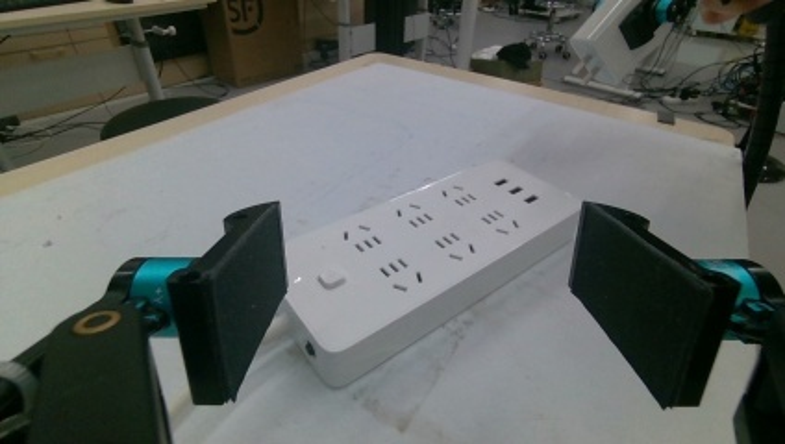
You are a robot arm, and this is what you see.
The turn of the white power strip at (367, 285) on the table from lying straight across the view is 37 deg.
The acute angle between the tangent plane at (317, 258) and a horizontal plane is 1 deg.
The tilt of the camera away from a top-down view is 53 deg.
